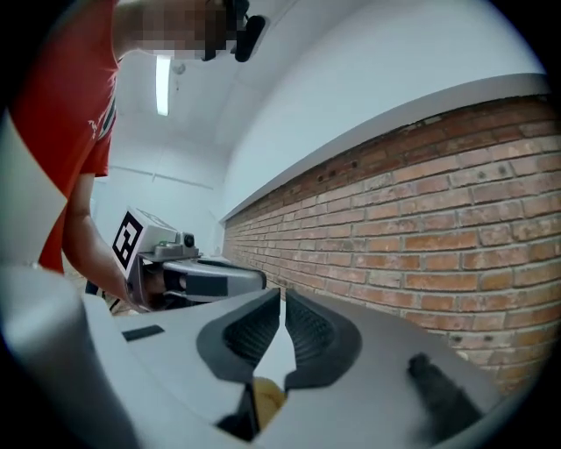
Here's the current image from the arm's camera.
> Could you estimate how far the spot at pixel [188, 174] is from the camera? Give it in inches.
93.0 inches.
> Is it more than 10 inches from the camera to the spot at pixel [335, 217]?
Yes.
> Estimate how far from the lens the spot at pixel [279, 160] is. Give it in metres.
0.807 metres.
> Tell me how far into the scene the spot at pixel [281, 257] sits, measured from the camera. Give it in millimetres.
863 millimetres.
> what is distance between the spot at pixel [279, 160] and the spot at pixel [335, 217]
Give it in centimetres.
51.4 centimetres.
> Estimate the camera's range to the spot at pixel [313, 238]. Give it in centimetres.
66.9 centimetres.
